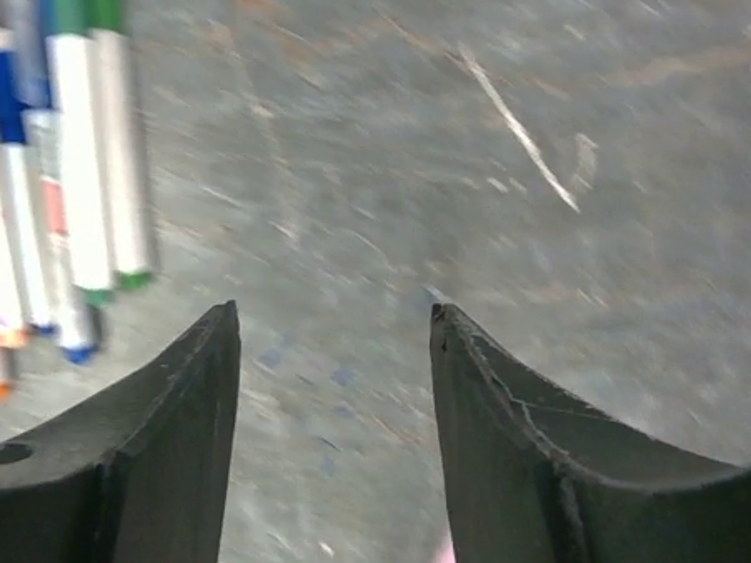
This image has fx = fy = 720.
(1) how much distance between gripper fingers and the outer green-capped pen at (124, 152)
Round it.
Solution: About 14 centimetres
